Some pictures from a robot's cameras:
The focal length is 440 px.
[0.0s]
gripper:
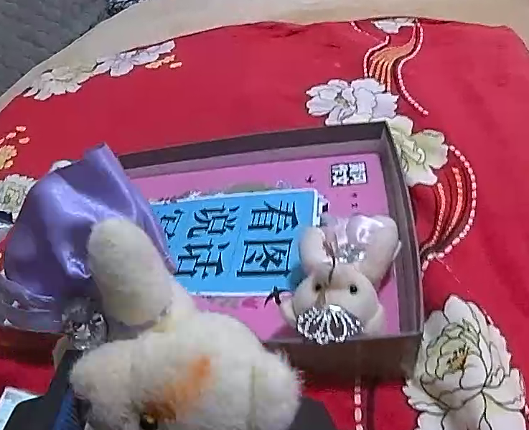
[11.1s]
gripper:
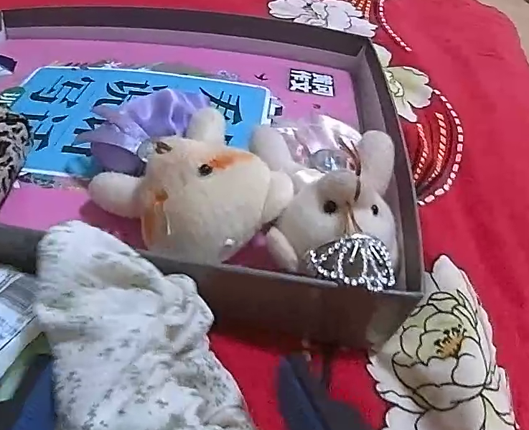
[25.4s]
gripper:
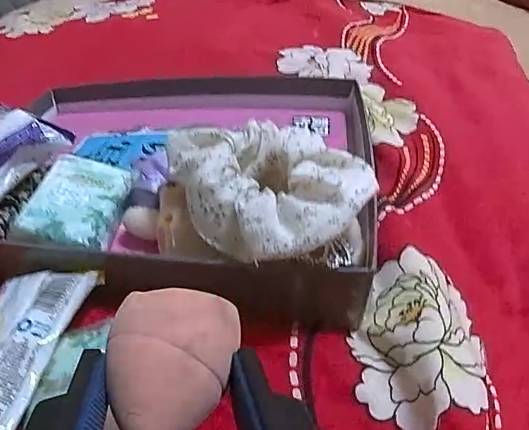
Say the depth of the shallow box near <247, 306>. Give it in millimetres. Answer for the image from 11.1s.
That's 155 mm.
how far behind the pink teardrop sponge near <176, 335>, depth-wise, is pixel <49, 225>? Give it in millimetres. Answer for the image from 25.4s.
Pixel <49, 225> is 107 mm farther back.
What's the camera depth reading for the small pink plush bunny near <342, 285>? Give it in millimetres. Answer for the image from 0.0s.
232 mm from the camera.
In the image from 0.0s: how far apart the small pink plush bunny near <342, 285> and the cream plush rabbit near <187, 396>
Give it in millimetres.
I get 159 mm.
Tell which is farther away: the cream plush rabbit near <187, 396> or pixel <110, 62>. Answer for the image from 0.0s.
That would be pixel <110, 62>.
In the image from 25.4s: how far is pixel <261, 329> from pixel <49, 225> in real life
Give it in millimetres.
It comes to 125 mm.
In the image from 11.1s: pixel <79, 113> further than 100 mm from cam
yes
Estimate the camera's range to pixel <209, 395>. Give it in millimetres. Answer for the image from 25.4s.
It's 105 mm away.
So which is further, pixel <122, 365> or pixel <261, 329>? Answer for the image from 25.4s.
pixel <261, 329>
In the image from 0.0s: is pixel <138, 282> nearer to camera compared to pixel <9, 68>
yes
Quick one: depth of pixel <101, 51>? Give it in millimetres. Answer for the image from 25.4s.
It's roughly 514 mm from the lens.
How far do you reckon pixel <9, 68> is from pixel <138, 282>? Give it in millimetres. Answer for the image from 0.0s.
The distance is about 1014 mm.
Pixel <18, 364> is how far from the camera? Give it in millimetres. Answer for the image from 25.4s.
Looks like 163 mm.
